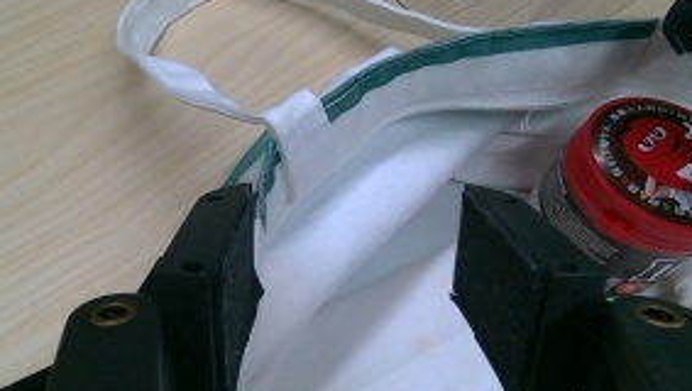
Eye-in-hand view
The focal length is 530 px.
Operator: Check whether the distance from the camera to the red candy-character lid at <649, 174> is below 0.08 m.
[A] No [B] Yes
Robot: A
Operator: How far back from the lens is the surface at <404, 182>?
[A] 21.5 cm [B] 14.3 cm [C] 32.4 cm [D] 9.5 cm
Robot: A
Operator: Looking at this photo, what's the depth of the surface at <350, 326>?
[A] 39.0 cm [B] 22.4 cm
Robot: B
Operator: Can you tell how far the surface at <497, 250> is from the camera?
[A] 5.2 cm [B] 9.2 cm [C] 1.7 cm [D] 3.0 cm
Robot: B
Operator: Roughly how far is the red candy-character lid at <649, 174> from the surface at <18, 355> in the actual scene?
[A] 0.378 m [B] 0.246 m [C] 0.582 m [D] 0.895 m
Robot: B
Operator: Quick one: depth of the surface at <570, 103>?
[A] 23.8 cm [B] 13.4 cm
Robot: A
